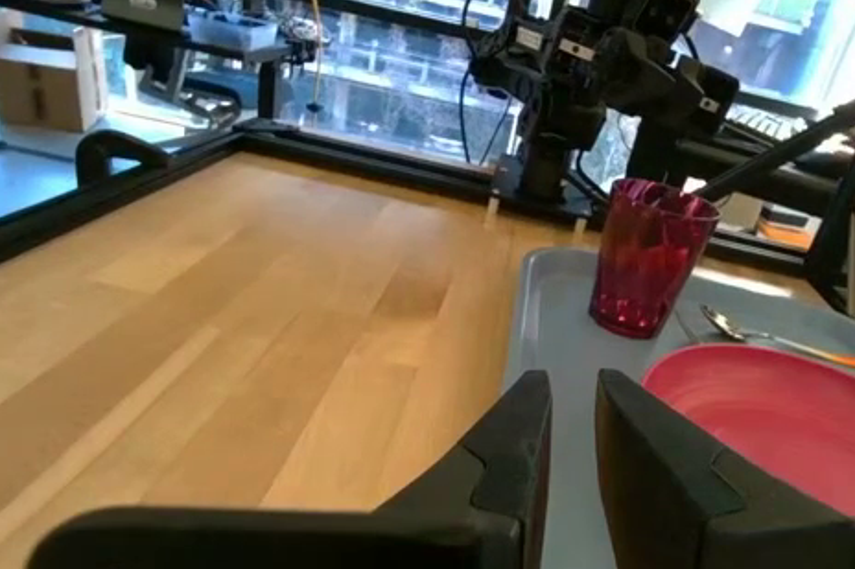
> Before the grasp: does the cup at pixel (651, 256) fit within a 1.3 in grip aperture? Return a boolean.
false
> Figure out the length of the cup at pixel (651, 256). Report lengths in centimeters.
It comes to about 13.2 cm.
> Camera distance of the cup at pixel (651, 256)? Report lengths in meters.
The depth is 0.461 m.
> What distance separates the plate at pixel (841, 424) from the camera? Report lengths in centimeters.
About 42.8 cm.
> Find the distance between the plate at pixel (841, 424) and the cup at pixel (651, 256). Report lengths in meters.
roughly 0.182 m
